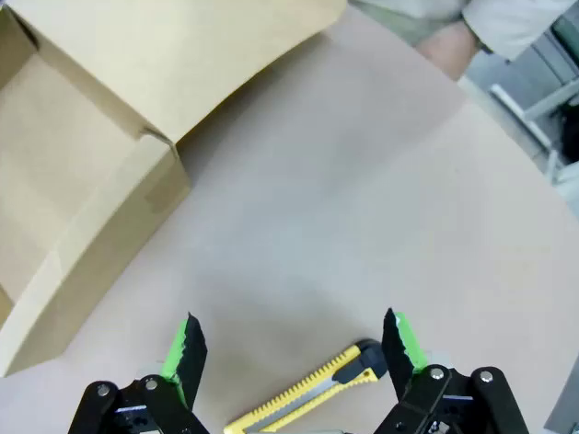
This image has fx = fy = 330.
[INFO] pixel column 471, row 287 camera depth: 278 mm
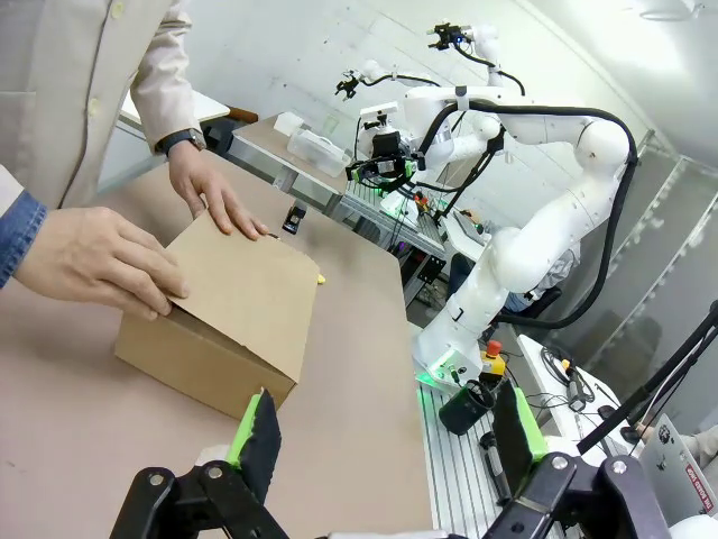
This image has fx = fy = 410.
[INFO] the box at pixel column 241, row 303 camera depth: 414 mm
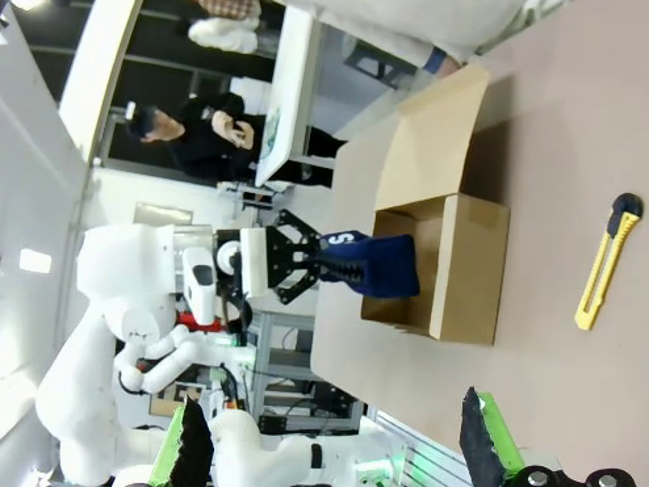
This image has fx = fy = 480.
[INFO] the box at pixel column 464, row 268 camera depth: 572 mm
